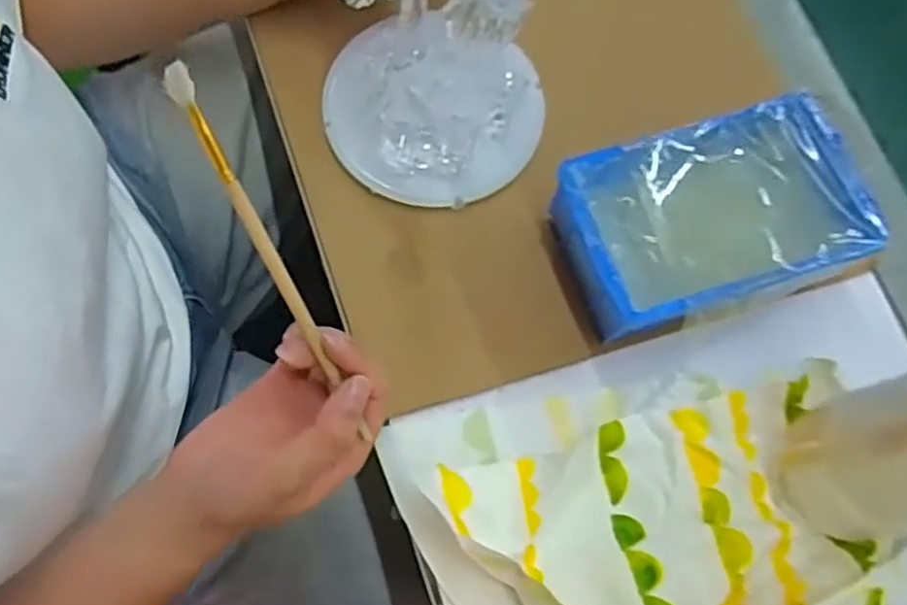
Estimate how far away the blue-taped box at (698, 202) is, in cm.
39.4
